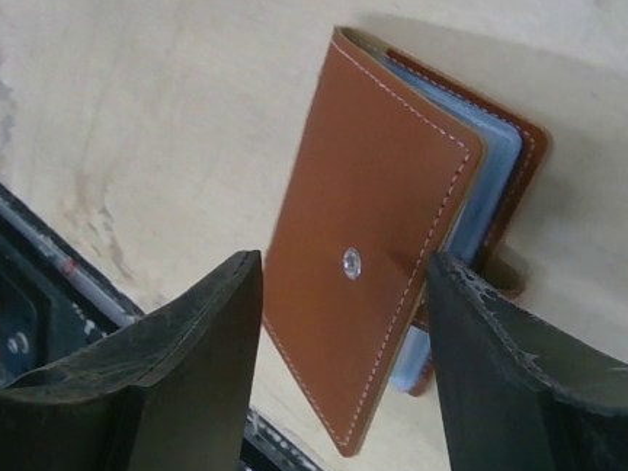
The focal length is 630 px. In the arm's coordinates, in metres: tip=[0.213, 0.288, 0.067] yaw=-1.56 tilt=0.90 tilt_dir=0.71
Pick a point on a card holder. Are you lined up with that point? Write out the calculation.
Card holder: at (390, 157)
Where the gripper would land if lowered vertically: (392, 247)
Offset right in the image ≈ -0.005 m
Offset up in the image ≈ 0.023 m
Image right, in the arm's axes = (cos(yaw), sin(yaw)) = (cos(-1.56), sin(-1.56)) = (0.011, -1.000)
Image up, in the arm's axes = (-sin(yaw), cos(yaw)) = (1.000, 0.011)
Move = offset right × image right + offset up × image up = -0.005 × (0.011, -1.000) + 0.023 × (1.000, 0.011) = (0.023, 0.005) m
New position = tip + move = (0.213, 0.288) + (0.023, 0.005) = (0.236, 0.293) m
Distance to move = √(0.023² + 0.005²) = 0.024 m
Lined up (within 0.02 m)? 0.024 ≥ 0.02, so no
